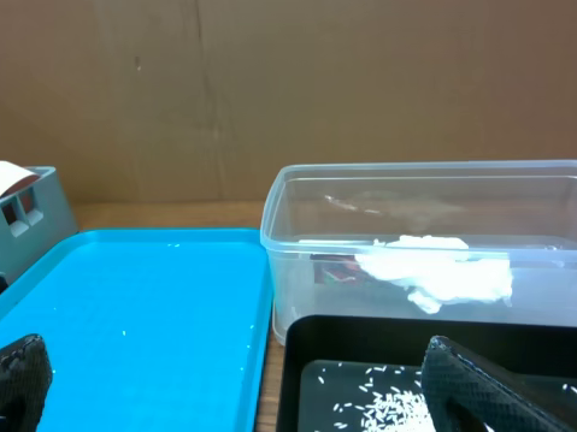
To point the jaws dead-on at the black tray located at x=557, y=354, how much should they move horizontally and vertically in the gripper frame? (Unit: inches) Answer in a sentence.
To line the gripper up with the black tray located at x=557, y=354 in its own frame, it should move 9.2 in to the right and 5.4 in down.

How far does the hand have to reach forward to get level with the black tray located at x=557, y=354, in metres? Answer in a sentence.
The remaining forward travel before the fingers are even with the black tray located at x=557, y=354 is 0.142 m.

